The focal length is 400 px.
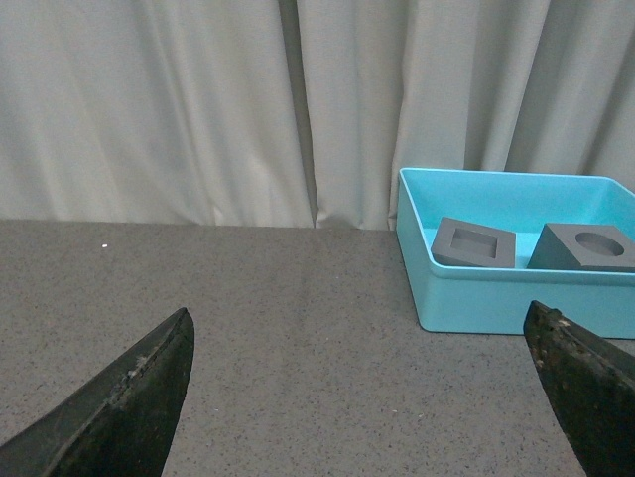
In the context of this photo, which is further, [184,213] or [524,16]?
[184,213]

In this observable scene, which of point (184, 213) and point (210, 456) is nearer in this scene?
point (210, 456)

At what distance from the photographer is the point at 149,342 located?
0.08 m

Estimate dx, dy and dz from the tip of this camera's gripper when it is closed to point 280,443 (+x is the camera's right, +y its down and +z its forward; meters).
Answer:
(-0.042, 0.155, 0.242)

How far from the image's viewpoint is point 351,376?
0.40 m

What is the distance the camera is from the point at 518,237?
2.077 ft

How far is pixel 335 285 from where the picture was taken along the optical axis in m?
0.52

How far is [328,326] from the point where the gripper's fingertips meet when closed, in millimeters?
367

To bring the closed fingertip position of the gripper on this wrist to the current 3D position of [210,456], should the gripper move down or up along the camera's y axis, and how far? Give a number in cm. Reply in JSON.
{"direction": "down", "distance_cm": 16.1}

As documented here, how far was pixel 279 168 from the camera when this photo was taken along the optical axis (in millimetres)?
583

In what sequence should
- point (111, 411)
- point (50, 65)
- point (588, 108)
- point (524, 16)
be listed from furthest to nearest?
point (588, 108) > point (50, 65) > point (524, 16) > point (111, 411)

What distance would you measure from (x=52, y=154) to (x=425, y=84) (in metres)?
0.54

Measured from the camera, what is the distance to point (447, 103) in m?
0.53

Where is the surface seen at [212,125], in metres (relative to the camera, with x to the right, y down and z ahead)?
(-0.145, -0.165, 0.548)

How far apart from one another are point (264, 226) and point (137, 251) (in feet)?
0.64

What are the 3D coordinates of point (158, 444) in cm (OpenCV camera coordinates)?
(-3.3, 4.1, 8.1)

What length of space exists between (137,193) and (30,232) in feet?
0.59

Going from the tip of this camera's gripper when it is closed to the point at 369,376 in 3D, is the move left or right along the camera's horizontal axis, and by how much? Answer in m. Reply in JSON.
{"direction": "right", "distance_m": 0.043}

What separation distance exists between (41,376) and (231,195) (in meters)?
0.33

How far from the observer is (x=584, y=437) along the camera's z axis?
8.1cm

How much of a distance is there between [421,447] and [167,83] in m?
0.52

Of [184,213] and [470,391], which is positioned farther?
[184,213]

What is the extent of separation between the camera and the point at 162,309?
479mm

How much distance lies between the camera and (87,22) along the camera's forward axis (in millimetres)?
482

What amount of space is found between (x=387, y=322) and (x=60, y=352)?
36.3cm

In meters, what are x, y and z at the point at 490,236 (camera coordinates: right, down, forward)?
(0.210, -0.010, 0.477)

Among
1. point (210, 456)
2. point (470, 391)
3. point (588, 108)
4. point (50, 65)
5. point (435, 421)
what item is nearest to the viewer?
point (210, 456)
